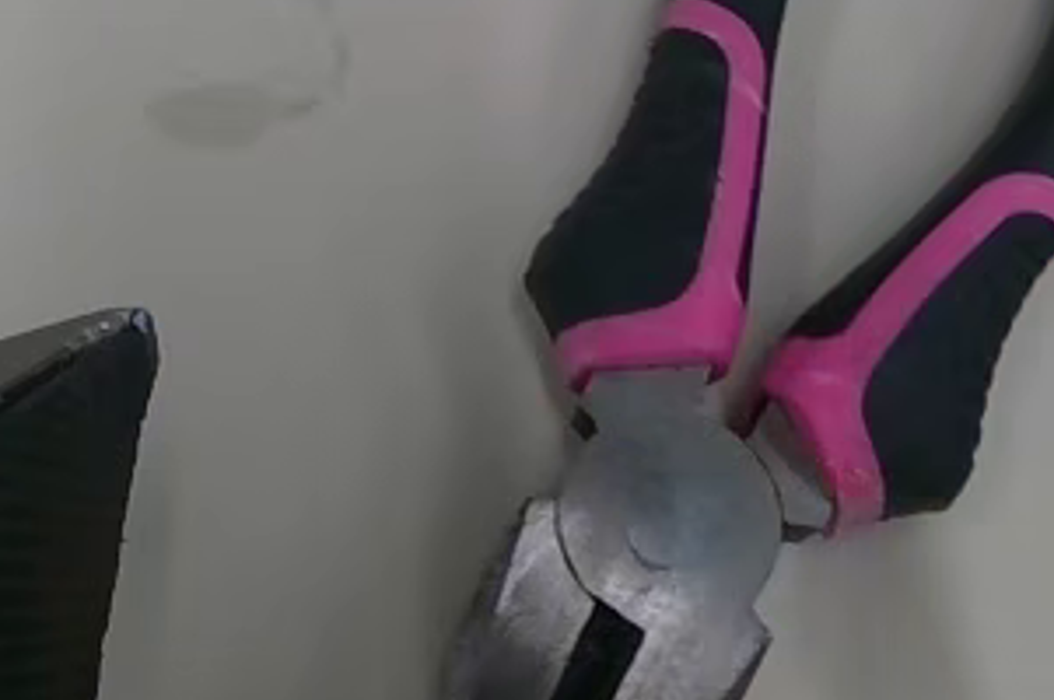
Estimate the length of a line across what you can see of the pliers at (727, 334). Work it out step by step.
Actual size ≈ 4.8 cm
Edge pixels: (542, 245), (973, 454)
Apparent size = √((973 − 542)² + (454 − 245)²) = 479 px
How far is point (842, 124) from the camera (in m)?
0.166
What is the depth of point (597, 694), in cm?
12.2
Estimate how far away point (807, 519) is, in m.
0.134
